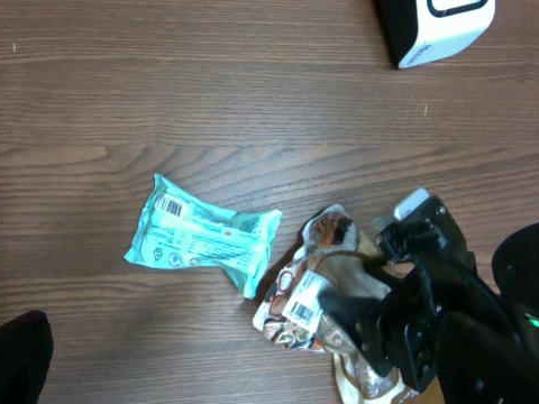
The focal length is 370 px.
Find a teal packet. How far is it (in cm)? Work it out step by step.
Pixel: (193, 235)
Edge pixels: (141, 217), (270, 256)
Size in pixels = √((270 − 141)² + (256 − 217)²) = 135 px
Real size ≈ 12.5 cm
Depth = focal length × real size ÷ size in pixels = 370 × 12.5 ÷ 135 = 34.3 cm
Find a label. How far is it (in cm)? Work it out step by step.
Pixel: (302, 312)
Edge pixels: (297, 323), (323, 278)
Size in pixels = √((323 − 297)² + (323 − 278)²) = 52 px
Real size ≈ 4.8 cm
Depth = focal length × real size ÷ size in pixels = 370 × 4.8 ÷ 52 = 34.2 cm
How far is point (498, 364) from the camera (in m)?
0.07
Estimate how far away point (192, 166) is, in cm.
36.3
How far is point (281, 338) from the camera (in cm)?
34.5
